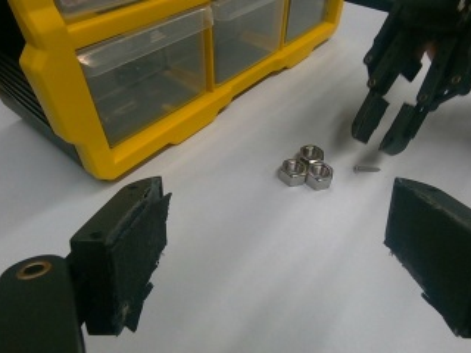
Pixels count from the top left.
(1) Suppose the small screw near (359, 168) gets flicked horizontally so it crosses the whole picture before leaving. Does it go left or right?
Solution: Left
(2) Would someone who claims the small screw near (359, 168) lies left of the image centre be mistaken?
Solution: Yes
